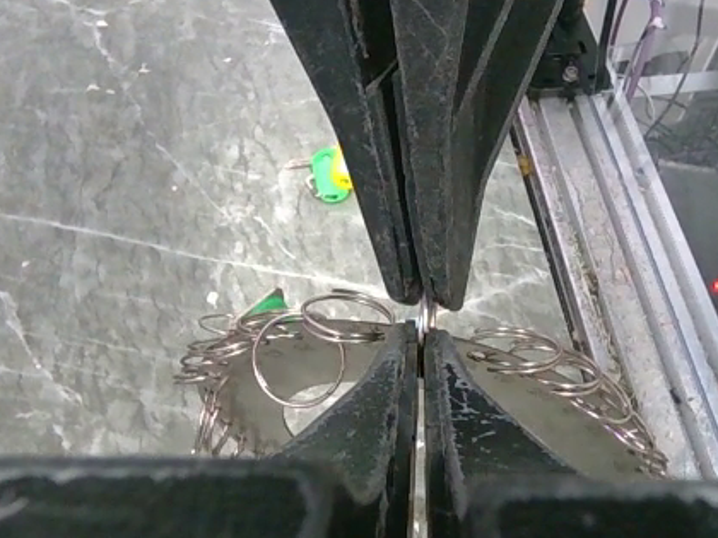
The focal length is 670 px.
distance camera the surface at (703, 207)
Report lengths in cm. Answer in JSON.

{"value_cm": 46.4}

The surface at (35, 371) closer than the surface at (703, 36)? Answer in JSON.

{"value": true}

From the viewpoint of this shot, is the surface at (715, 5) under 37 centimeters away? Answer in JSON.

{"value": false}

